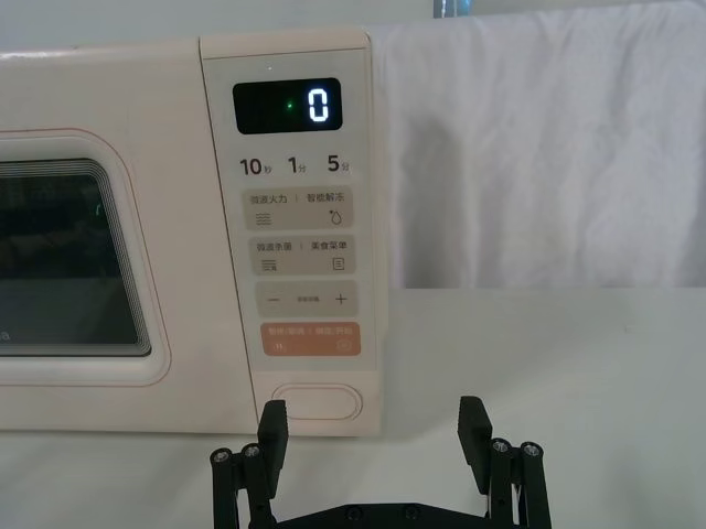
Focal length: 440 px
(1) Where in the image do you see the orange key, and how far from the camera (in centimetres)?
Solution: 311,339, 25.8 cm
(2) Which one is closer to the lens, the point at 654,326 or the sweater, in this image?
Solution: No sweater in view, so I can't say.
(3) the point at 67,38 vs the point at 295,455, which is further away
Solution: The point at 67,38 sits farther back.
